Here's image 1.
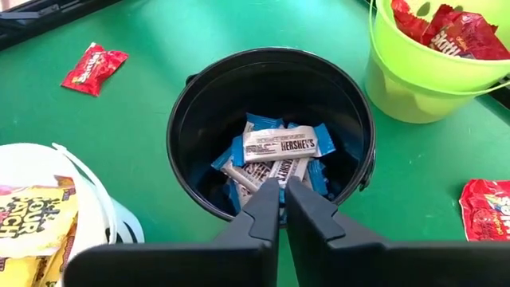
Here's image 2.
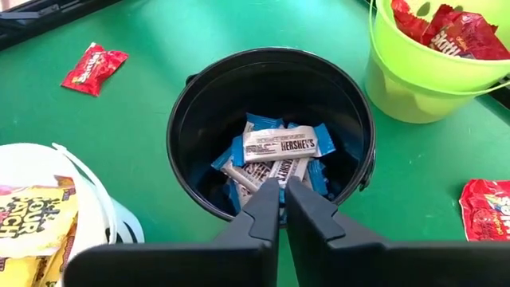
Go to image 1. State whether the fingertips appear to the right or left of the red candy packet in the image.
left
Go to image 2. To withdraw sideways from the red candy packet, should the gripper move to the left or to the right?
left
